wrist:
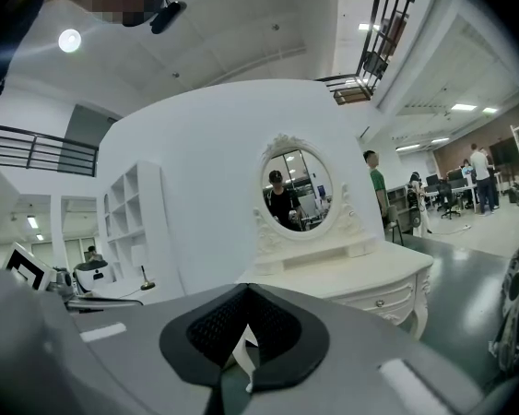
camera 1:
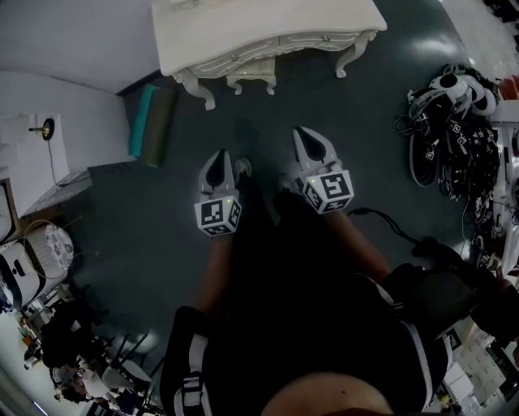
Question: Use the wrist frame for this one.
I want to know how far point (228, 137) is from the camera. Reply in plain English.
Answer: Roughly 1042 millimetres from the viewpoint.

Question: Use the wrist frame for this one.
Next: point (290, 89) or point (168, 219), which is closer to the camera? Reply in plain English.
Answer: Point (290, 89), by the look of it.

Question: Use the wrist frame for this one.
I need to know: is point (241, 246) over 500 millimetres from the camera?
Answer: Yep.

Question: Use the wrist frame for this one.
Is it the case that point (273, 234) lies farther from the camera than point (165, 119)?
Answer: Nope.

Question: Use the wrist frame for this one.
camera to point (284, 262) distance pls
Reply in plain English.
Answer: Somewhere near 793 millimetres.

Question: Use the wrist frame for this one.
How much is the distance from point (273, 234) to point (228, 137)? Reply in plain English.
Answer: Roughly 825 millimetres in a straight line.

